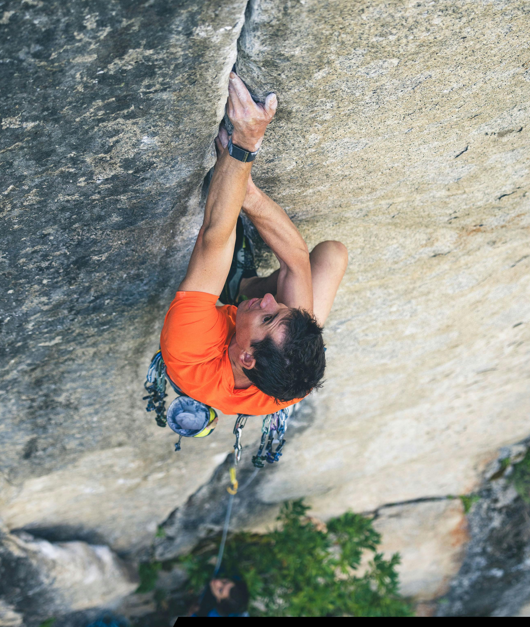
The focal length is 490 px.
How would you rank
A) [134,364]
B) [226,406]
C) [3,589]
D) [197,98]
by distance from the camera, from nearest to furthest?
[197,98]
[226,406]
[134,364]
[3,589]

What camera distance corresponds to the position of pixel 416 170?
7.18ft

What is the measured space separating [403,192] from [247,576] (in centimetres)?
375

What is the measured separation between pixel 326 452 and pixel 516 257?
7.45 feet

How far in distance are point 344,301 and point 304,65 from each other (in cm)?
157

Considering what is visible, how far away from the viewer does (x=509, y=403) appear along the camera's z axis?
4.50 meters

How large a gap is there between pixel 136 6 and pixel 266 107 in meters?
0.52

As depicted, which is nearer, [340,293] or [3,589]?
[340,293]

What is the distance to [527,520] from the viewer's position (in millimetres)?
5226

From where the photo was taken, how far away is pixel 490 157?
7.31ft

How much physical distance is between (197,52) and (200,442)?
2883 millimetres

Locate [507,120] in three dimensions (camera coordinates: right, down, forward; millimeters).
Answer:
(988, -788, 2029)

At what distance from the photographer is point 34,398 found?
2.71 metres

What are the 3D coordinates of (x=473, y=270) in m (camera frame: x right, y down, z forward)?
(1.24, -0.26, 2.95)

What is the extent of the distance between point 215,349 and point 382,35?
4.35ft

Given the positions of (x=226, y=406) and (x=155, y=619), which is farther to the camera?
(x=155, y=619)

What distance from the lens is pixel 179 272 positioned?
2.41 m

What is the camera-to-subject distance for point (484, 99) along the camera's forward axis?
6.21ft

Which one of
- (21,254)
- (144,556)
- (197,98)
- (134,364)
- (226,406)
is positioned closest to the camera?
(197,98)

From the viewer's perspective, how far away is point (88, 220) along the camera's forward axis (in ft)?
6.31

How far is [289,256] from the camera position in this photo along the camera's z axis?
2.11m

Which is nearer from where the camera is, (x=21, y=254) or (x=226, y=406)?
(x=21, y=254)

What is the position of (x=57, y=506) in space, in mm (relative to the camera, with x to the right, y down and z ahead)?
(-1569, 1459, 3691)
